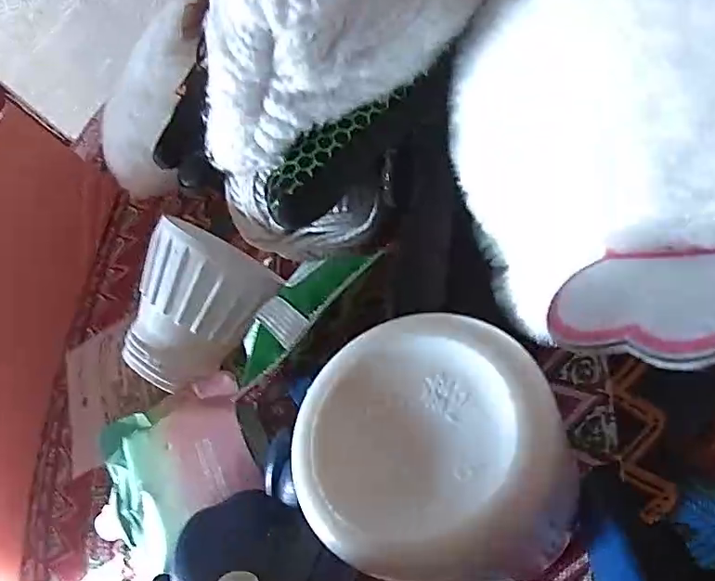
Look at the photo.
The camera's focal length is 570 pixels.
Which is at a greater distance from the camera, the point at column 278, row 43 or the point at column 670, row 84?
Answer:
The point at column 278, row 43
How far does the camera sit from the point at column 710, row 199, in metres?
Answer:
Approximately 0.072 meters
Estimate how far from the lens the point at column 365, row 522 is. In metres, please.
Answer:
Approximately 0.081 meters
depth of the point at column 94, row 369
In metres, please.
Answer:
Approximately 0.276 meters
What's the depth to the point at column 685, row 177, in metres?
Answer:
Approximately 0.073 meters
